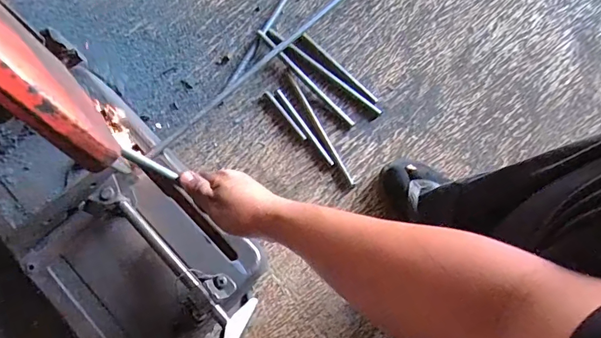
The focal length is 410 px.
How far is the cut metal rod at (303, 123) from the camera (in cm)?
70.4
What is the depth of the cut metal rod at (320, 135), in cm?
70.6
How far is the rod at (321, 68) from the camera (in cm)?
73.3
